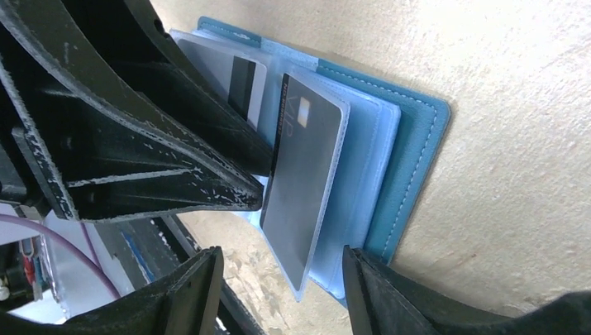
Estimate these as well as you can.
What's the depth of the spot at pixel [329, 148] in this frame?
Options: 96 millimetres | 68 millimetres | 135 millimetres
135 millimetres
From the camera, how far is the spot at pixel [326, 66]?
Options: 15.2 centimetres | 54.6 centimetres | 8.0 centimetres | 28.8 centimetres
15.2 centimetres
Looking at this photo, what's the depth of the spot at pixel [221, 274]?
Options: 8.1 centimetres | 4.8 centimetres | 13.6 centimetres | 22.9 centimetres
13.6 centimetres
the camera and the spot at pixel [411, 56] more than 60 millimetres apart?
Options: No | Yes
Yes
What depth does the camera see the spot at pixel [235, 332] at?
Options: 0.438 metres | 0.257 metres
0.257 metres
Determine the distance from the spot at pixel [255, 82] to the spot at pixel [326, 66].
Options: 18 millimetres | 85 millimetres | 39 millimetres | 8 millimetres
39 millimetres
